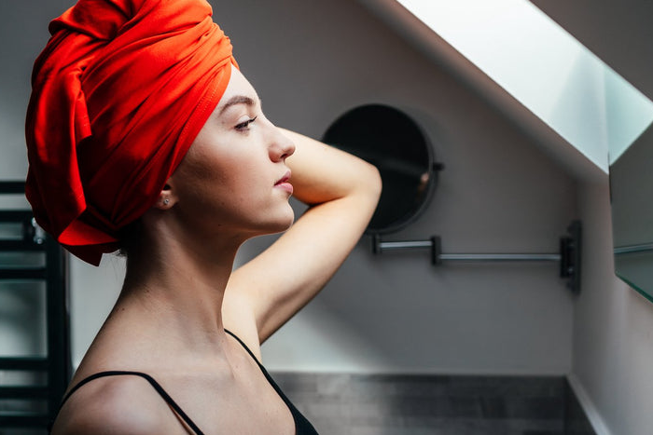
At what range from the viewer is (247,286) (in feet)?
4.16

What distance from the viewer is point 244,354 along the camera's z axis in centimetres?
111

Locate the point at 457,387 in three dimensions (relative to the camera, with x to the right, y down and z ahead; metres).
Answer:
(0.44, 0.57, 2.44)

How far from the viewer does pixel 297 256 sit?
1297mm

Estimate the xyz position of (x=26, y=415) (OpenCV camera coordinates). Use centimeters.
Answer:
(-101, 67, 255)

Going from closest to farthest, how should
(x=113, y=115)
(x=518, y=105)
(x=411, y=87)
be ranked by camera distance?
(x=113, y=115) → (x=518, y=105) → (x=411, y=87)

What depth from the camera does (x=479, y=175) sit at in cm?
237

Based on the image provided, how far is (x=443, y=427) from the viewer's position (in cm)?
247

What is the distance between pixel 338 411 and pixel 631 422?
117 centimetres

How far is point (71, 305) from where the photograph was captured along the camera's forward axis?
258 centimetres

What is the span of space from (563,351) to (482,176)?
641 mm

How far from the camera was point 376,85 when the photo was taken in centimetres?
237

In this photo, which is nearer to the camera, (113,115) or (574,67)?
(113,115)

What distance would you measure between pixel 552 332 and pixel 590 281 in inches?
14.0

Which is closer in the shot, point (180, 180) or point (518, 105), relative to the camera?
point (180, 180)

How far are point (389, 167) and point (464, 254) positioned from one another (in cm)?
39

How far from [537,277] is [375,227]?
1.86ft

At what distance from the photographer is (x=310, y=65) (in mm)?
2397

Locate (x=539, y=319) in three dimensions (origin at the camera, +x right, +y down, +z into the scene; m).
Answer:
(0.71, 0.34, 2.40)

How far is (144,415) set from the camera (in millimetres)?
798

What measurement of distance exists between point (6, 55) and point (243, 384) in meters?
1.92

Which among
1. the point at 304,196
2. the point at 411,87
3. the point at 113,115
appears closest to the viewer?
the point at 113,115

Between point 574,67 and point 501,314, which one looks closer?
point 574,67
